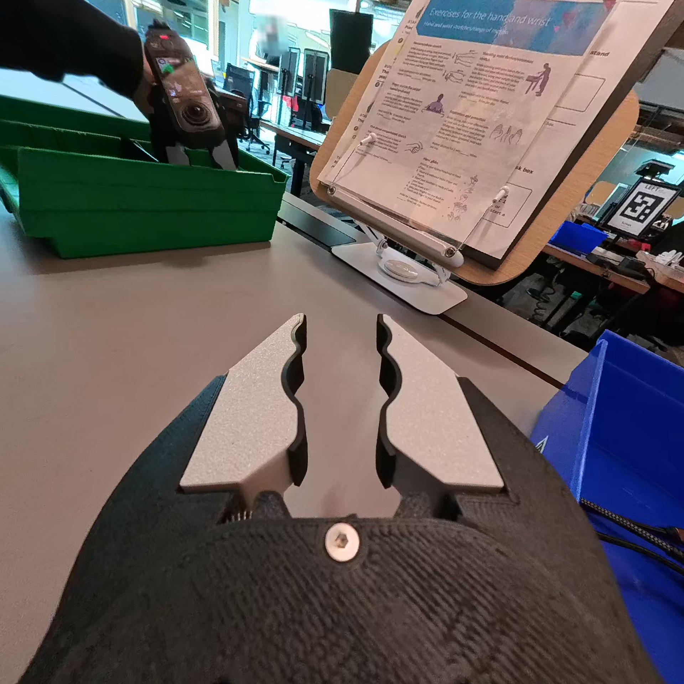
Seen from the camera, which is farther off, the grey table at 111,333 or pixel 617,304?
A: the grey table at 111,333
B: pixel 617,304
B
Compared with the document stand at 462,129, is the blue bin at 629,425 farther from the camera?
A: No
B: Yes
A
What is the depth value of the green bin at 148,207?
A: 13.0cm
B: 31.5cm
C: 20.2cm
B
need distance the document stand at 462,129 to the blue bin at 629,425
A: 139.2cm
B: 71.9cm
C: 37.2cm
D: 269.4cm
C
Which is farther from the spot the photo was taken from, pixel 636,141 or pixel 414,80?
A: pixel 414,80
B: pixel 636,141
B
